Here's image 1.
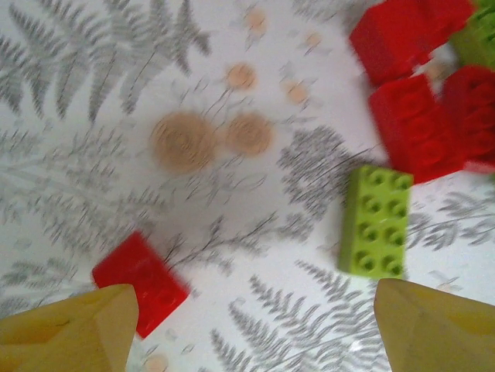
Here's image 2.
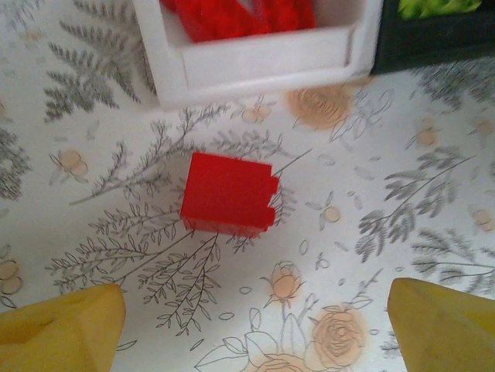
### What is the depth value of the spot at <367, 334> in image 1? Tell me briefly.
Estimated at 180 mm.

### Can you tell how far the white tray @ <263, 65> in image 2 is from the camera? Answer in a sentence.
It's about 154 mm away.

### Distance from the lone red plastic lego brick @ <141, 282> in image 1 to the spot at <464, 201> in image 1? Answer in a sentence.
The distance is about 209 mm.

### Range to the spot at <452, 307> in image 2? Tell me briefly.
71 mm or so.

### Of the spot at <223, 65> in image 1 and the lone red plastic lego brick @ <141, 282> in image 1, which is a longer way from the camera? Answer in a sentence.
The spot at <223, 65> in image 1, it's more distant.

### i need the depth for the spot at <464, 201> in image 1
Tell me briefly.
Roughly 200 mm.

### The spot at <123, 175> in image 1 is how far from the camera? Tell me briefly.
Roughly 180 mm from the viewpoint.

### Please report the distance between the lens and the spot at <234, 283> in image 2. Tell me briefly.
Looks like 157 mm.

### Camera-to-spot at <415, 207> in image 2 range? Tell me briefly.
Approximately 184 mm.

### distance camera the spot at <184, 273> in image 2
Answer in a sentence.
I'd say 155 mm.

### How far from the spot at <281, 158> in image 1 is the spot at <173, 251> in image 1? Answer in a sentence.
The distance is about 87 mm.

